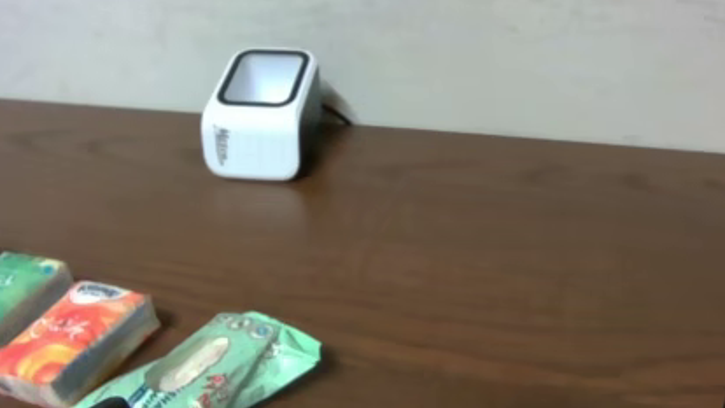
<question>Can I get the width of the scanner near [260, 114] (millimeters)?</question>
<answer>roughly 101 mm</answer>
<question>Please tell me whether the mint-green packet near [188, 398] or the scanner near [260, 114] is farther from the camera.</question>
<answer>the scanner</answer>
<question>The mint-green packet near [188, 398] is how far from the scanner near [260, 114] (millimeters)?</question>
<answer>roughly 281 mm</answer>
